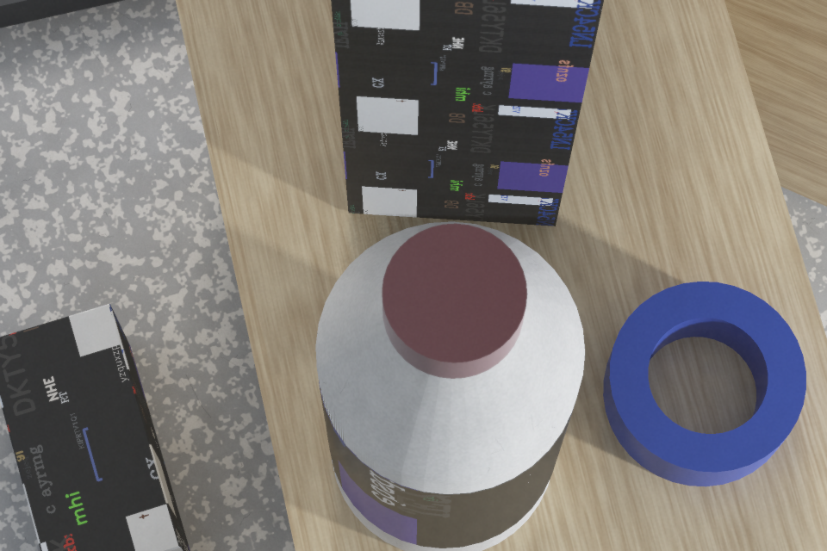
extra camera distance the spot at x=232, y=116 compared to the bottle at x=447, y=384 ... 15 centimeters
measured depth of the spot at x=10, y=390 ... 94 centimeters
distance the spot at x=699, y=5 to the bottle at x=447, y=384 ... 21 centimeters
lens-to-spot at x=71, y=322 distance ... 95 centimeters
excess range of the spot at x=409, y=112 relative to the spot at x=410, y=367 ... 7 centimeters
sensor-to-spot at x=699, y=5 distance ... 61 centimeters
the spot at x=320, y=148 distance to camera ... 59 centimeters
